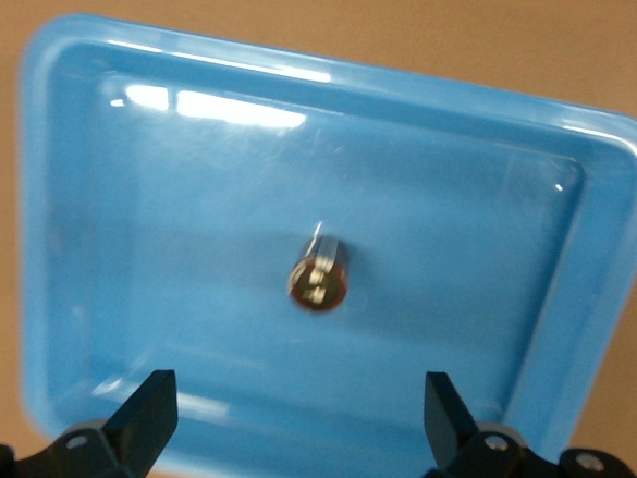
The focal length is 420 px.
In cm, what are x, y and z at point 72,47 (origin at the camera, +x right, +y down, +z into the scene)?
(-12.2, -9.5, 21.0)

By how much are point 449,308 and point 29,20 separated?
0.289 meters

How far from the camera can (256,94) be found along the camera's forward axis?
22.9 centimetres

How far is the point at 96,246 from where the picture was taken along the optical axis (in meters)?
0.263

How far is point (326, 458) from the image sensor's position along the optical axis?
0.281m

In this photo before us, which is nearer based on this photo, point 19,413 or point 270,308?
point 270,308

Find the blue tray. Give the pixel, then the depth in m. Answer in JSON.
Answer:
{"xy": [171, 220], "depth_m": 0.254}

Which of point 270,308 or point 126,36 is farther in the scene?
point 270,308

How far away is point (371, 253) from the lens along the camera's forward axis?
24.8cm

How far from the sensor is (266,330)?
0.267 meters

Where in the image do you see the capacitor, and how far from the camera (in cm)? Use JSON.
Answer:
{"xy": [319, 273], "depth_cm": 20.9}

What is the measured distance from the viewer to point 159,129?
240 mm

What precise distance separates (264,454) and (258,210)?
16.3cm

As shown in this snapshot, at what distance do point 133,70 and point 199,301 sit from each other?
138mm

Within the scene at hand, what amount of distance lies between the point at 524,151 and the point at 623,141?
1.77 inches

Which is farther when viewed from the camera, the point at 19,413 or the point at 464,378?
the point at 19,413

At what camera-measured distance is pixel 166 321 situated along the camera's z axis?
0.893 feet

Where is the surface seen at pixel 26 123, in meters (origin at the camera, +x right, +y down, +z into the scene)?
(-0.154, -0.061, 0.224)

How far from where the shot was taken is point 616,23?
20.7 centimetres
